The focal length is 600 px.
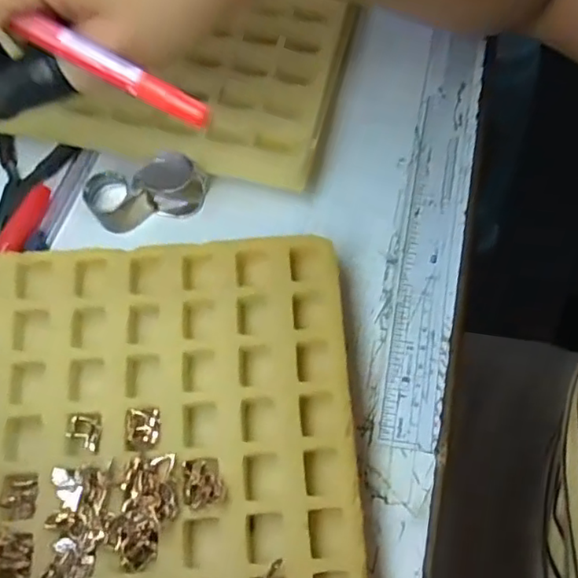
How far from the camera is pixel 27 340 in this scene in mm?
285

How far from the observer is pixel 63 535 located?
0.246 metres

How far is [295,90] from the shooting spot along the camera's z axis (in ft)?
1.113

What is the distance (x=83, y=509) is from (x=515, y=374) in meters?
0.431

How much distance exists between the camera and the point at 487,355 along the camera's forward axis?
23.67 inches

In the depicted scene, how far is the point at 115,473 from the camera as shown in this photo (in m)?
0.258

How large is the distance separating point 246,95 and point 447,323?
0.163 metres

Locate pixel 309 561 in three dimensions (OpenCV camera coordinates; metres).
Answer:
(0.008, 0.111, 0.236)

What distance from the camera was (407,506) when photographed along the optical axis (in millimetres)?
261

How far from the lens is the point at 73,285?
0.966 feet

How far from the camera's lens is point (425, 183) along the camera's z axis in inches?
13.38

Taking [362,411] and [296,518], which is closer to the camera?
[296,518]

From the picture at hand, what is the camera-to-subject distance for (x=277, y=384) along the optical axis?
0.268 metres

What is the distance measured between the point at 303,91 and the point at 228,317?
0.443 feet

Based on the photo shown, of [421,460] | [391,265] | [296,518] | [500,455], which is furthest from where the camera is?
[500,455]

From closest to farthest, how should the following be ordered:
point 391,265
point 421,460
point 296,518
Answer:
point 296,518 → point 421,460 → point 391,265

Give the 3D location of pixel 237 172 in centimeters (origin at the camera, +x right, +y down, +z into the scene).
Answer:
(-2.6, -6.0, 32.6)

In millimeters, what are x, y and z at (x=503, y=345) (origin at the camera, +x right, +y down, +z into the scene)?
(228, 60, 619)

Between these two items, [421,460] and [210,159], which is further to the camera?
[210,159]

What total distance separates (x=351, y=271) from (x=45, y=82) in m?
0.157

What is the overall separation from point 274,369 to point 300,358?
0.012 m

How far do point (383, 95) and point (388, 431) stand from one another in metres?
0.195

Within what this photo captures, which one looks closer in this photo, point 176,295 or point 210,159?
point 176,295
